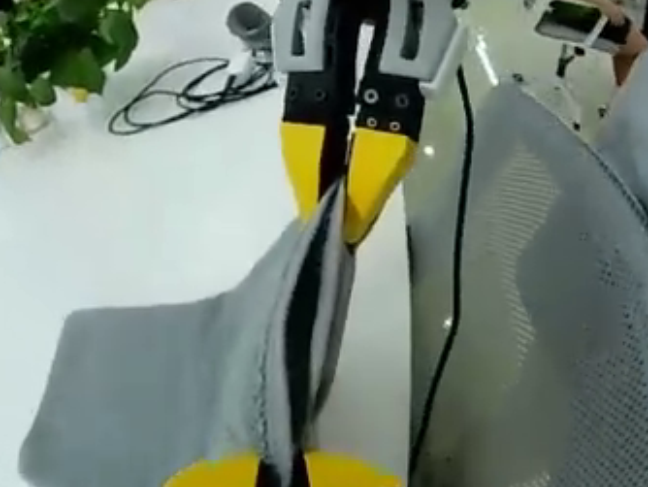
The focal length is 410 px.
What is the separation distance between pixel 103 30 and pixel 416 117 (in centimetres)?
63.2

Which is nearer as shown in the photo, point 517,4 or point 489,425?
point 489,425

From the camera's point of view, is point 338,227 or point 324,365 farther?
point 338,227

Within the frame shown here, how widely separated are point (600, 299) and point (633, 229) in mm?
44

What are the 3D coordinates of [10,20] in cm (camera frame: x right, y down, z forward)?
(-50.8, -38.3, 45.5)

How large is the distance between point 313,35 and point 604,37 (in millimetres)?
2125

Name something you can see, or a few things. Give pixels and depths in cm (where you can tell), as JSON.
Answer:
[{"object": "black cable", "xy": [187, 88]}, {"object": "potted plant", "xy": [51, 35], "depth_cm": 49.6}, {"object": "grey towel", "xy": [167, 375], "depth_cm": 30.8}]

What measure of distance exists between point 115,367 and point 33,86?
1.710 ft

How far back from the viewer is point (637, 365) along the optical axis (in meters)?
0.15

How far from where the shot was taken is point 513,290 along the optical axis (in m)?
0.26

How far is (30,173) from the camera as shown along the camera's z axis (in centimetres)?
56.8

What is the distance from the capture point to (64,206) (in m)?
0.49

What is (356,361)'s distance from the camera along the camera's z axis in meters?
0.31

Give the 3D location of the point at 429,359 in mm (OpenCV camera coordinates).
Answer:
(84, 91, 308)

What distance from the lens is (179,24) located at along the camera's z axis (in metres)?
1.02

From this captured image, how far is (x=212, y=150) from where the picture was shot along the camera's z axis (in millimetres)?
524

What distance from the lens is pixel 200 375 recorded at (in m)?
0.30

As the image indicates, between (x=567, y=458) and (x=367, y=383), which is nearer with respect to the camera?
(x=567, y=458)
